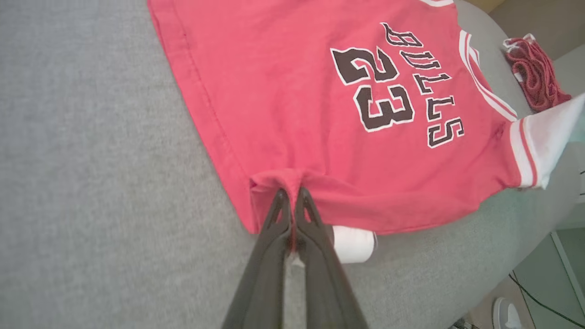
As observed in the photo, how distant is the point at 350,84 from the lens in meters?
0.21

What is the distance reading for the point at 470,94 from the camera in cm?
27.6

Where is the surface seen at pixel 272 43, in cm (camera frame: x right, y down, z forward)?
(-1.7, -11.5, 19.5)

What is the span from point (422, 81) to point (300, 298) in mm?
256

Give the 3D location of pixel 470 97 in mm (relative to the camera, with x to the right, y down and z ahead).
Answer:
(224, -97, 274)

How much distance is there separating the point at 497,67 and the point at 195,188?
50.3cm

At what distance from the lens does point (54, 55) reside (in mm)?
137

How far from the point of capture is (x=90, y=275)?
0.11 meters

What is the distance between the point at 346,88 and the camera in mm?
203

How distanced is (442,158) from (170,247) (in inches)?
9.99

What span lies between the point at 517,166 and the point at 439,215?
12.8 centimetres

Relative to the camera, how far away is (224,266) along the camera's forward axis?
0.14m

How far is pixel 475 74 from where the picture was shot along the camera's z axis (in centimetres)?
29.8

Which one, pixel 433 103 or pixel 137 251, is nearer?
pixel 137 251

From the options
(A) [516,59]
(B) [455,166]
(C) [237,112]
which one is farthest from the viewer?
(A) [516,59]

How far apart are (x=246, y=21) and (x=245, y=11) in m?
0.01

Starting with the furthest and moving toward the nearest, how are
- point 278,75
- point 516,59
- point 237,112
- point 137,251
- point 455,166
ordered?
point 516,59 → point 455,166 → point 278,75 → point 237,112 → point 137,251

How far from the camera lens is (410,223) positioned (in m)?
0.15

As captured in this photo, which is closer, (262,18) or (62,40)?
(62,40)

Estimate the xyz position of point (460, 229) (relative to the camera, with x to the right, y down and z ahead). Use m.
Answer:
(0.173, 0.057, 0.224)

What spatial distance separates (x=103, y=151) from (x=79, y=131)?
1.9 cm

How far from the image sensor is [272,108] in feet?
0.57
